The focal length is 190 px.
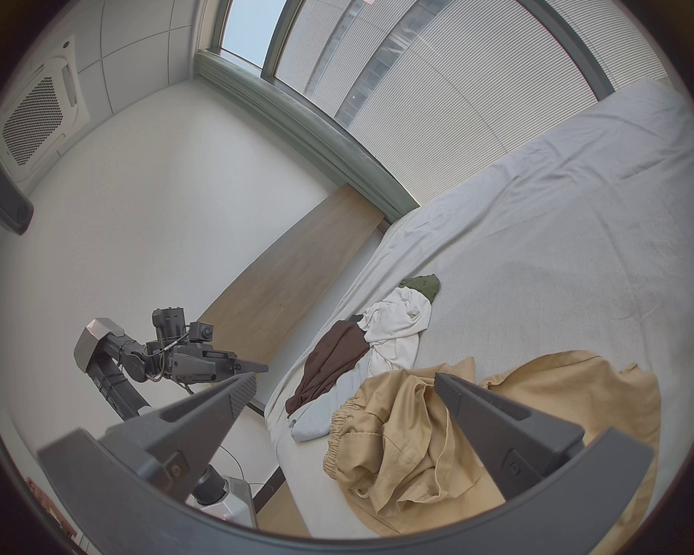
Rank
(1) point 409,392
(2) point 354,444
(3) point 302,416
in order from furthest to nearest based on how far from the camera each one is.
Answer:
1. (3) point 302,416
2. (1) point 409,392
3. (2) point 354,444

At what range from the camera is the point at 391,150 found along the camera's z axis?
1138mm

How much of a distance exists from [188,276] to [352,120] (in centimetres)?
141.4

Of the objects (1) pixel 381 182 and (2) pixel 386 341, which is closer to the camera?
(2) pixel 386 341

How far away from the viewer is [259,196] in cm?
111.0

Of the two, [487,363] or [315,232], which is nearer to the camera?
[487,363]

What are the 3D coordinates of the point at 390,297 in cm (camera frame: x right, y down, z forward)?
(13.8, 6.2, 60.1)

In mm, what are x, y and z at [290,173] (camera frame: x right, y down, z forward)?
(-406, -757, 1264)

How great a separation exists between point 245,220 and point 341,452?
1.173 m

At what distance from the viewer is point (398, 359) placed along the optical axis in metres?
0.378

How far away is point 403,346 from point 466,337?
0.134 meters

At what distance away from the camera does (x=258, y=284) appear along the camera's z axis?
36.34 inches

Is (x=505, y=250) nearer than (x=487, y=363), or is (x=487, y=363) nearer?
(x=487, y=363)

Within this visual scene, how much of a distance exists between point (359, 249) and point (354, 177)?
52.7cm

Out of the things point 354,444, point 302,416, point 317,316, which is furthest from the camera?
point 317,316

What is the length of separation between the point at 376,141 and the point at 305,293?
43.65 inches

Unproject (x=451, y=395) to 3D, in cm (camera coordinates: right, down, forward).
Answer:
(4.6, 5.1, 6.9)

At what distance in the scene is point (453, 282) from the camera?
17.36 inches

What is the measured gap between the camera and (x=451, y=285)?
0.439 m

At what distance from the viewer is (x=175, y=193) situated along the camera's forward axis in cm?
84.9

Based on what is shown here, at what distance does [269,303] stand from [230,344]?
276 mm

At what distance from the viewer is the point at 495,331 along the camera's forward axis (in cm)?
26.5

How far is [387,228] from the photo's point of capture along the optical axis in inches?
56.50
